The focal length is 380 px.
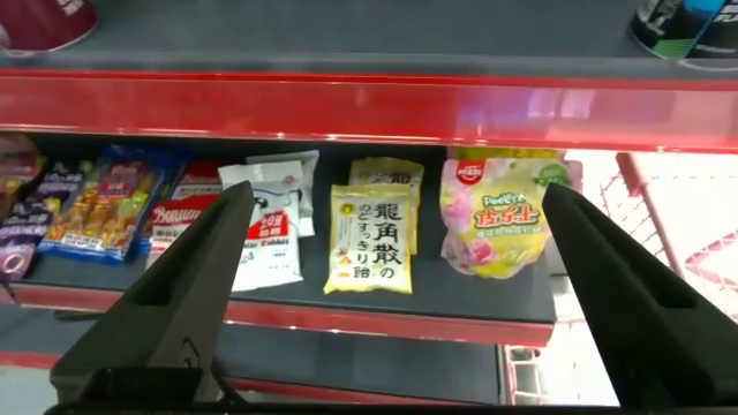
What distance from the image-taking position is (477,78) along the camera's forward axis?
0.679 ft

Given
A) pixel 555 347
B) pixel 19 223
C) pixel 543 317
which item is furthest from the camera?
pixel 555 347

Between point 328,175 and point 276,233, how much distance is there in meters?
0.159

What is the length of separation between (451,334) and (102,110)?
20.22 inches

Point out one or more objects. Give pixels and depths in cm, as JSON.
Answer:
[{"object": "pink-and-green bag", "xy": [497, 219], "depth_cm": 49.6}, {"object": "yellow-labelled bag", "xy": [371, 240], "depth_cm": 60.2}]

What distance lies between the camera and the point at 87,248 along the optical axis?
618mm

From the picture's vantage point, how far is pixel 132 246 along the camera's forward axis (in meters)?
0.632

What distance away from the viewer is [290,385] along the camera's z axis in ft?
2.948

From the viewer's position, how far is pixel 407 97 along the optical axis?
0.214 metres

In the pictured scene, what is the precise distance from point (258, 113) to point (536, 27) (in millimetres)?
175

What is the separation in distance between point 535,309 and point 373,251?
258 mm

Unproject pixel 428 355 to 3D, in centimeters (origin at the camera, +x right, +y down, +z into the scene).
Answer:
(15.3, 34.9, 90.2)

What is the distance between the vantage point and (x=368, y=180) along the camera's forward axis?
658mm

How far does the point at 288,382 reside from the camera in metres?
0.895

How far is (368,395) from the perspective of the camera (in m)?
0.876

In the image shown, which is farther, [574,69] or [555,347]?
[555,347]

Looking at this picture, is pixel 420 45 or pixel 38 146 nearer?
pixel 420 45

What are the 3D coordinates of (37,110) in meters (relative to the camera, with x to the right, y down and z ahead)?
(-0.213, -0.066, 0.246)
